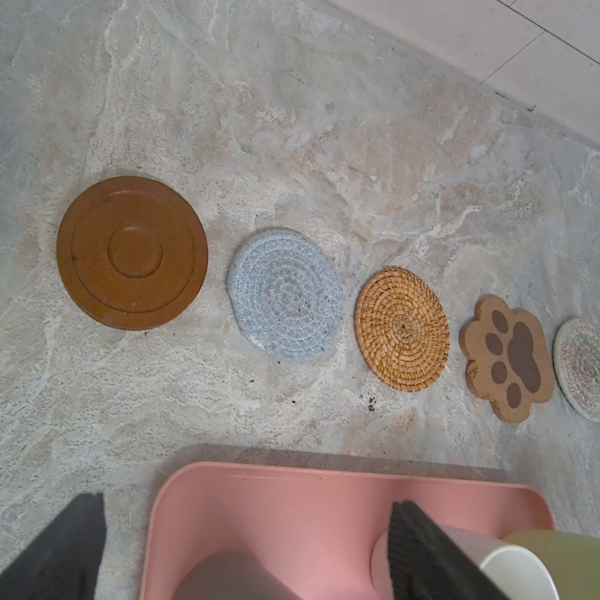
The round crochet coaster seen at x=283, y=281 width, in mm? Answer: 105 millimeters
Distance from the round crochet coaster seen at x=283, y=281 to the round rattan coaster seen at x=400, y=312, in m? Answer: 0.122 meters
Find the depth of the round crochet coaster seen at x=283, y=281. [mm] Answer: 352 millimeters
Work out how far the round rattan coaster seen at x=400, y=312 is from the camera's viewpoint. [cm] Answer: 39.2 centimeters
